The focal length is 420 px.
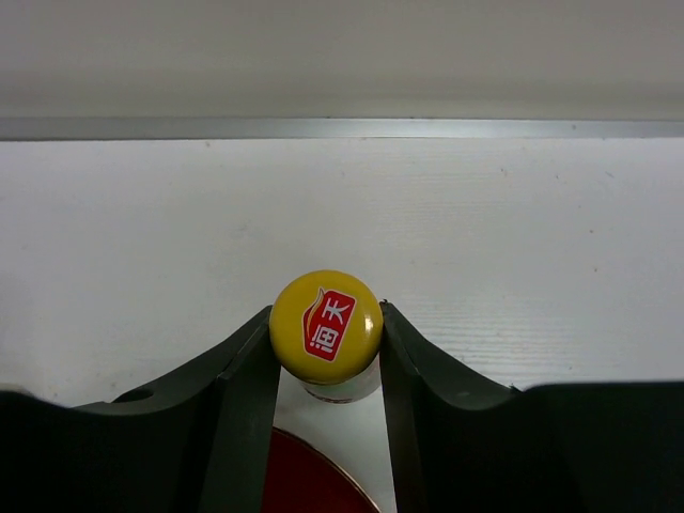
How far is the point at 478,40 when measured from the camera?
30.0 cm

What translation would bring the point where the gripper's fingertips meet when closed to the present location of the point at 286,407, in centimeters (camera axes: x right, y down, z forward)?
(-3.5, 8.3, 14.2)

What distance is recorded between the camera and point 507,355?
1.003 feet

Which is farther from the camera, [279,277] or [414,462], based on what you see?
[279,277]

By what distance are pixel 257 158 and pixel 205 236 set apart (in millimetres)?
79

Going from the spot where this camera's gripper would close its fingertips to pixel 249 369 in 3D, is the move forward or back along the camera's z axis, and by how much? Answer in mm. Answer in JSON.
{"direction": "back", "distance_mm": 54}

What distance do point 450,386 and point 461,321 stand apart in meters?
0.247

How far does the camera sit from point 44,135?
0.361 meters

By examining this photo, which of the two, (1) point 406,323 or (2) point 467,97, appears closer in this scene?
(1) point 406,323

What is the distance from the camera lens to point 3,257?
1.052 feet

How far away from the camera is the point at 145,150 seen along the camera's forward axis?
0.352m

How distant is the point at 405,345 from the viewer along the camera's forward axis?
102 mm

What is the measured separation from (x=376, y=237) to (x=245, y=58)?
17.2 cm

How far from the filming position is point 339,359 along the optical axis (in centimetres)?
11.7

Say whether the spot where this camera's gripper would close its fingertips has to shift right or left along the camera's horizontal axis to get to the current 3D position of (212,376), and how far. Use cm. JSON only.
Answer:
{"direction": "left", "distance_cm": 2.2}

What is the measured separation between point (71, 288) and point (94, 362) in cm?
6.2

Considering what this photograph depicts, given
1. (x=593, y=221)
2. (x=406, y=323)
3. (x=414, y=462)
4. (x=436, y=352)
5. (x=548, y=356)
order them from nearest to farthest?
(x=414, y=462)
(x=436, y=352)
(x=406, y=323)
(x=548, y=356)
(x=593, y=221)

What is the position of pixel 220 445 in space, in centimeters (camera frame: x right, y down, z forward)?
(-2.2, 3.3, 7.4)

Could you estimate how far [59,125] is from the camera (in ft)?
1.202

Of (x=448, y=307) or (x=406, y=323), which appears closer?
(x=406, y=323)

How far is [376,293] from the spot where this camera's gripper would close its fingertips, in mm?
171

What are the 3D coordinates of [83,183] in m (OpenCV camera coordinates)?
(-0.213, -0.063, 0.342)

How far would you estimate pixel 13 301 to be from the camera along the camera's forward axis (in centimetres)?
31.0

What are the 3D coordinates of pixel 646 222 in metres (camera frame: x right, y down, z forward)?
(0.249, -0.031, 0.342)

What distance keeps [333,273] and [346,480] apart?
182 mm

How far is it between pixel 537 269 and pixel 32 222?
40.0 centimetres

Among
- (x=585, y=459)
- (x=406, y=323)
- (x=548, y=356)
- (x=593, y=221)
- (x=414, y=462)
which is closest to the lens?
(x=585, y=459)
